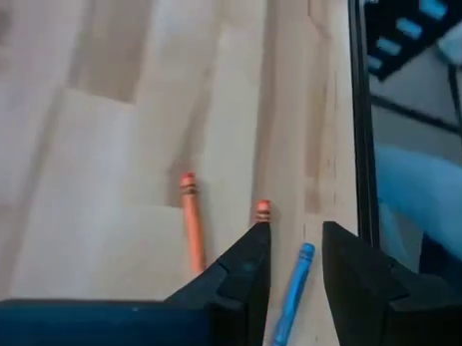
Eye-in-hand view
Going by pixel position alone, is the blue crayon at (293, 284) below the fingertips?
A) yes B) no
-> A)
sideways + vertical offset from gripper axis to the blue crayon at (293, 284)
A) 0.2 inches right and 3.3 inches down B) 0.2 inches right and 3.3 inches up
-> A)
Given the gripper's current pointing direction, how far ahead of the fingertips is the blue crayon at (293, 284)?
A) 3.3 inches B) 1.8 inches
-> A)
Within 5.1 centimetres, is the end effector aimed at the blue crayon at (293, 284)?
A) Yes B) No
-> B)
